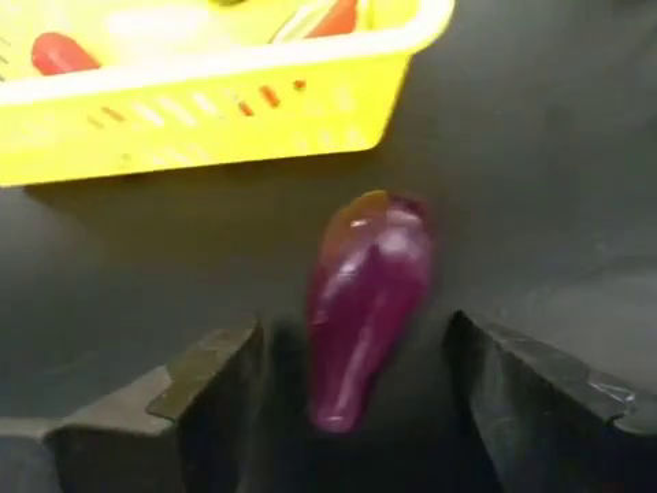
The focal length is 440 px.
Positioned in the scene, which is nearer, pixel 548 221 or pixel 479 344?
pixel 479 344

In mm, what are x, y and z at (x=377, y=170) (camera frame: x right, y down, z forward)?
(14, -22, 127)

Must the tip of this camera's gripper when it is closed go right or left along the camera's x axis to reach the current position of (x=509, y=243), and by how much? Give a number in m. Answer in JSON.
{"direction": "right", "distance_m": 0.039}

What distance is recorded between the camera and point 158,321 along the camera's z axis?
0.413 feet

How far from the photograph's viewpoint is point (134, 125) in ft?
0.34

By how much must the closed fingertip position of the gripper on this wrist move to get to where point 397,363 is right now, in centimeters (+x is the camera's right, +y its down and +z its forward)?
(0.9, 0.9, 0.3)

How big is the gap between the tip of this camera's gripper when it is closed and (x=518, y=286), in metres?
0.04

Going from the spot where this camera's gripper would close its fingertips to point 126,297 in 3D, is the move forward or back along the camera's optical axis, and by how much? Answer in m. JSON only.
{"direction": "forward", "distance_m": 0.020}

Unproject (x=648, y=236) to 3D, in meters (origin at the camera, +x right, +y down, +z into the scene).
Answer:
(0.079, -0.003, 0.110)

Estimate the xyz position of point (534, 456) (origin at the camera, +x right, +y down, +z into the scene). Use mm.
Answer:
(34, 35, 73)

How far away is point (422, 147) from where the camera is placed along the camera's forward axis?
0.13 m

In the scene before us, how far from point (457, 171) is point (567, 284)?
4.0 centimetres

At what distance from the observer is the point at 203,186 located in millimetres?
135

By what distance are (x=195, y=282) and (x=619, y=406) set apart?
10.3 cm

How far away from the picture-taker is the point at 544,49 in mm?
128

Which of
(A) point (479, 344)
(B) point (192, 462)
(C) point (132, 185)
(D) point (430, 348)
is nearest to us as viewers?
(B) point (192, 462)

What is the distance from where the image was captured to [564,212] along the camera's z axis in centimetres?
11.5

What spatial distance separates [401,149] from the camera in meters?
0.13

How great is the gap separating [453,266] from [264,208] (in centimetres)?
5.5

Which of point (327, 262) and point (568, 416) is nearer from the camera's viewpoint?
point (568, 416)

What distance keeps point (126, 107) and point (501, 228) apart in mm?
94

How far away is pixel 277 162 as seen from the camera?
132 mm

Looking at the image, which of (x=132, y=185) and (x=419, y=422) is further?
(x=132, y=185)

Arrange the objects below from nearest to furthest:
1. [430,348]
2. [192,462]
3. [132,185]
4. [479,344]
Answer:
[192,462], [479,344], [430,348], [132,185]

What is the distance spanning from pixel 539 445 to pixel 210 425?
0.05 metres

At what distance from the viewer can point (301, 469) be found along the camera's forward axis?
10.9 centimetres

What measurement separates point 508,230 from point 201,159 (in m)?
0.09
